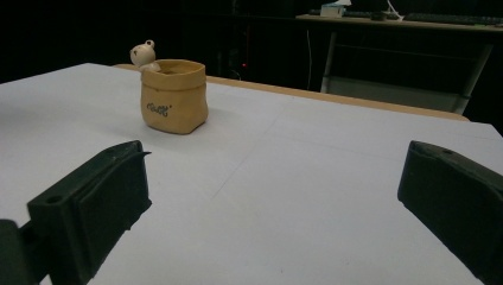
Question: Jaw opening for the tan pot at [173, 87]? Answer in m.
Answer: 0.076

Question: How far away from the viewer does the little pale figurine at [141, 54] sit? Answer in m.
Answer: 0.291

